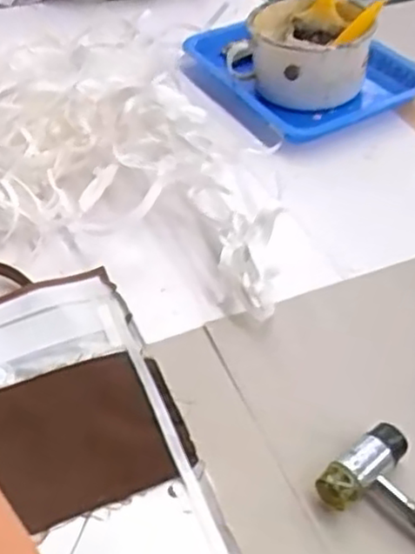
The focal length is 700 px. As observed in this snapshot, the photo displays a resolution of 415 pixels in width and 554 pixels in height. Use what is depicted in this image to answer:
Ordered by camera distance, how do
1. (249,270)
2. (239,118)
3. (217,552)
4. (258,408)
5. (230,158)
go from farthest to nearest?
1. (239,118)
2. (230,158)
3. (249,270)
4. (258,408)
5. (217,552)

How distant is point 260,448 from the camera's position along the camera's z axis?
20.46 inches

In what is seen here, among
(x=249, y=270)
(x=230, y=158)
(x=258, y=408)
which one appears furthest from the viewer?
(x=230, y=158)

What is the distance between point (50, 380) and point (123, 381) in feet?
0.194

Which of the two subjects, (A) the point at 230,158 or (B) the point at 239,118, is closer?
(A) the point at 230,158

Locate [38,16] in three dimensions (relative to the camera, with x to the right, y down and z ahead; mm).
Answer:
(-275, -425, 1107)

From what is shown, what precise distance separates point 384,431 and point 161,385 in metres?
0.172

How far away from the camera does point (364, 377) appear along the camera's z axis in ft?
1.846

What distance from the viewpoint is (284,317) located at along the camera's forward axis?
611mm

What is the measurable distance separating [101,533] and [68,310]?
0.667 ft

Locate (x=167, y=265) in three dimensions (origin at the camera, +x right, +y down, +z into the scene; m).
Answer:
(-0.038, -0.011, 0.668)

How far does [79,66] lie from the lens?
0.793 meters

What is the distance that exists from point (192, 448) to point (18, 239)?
298mm

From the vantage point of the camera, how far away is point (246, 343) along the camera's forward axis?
59.7 centimetres

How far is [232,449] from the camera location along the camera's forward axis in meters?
0.518

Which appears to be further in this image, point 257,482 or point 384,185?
point 384,185

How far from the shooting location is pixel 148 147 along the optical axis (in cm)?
77.5

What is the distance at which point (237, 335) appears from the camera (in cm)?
60.3

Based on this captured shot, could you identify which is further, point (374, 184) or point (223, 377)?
point (374, 184)

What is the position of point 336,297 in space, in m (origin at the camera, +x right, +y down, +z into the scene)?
(0.114, 0.018, 0.624)

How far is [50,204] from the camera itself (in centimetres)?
69.8

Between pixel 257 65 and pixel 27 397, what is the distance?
1.685 feet

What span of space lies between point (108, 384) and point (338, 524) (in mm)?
203
